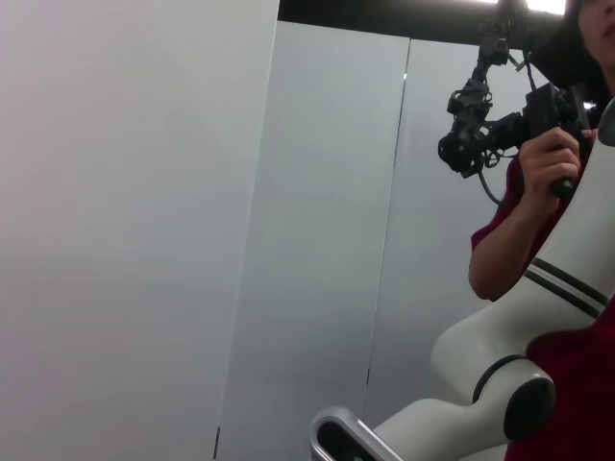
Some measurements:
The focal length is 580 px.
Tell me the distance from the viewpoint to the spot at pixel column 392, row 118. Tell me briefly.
About 4.7 ft from the camera.
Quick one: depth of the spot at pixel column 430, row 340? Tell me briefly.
Depth: 4.6 ft.
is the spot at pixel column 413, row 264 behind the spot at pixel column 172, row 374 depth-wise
Yes
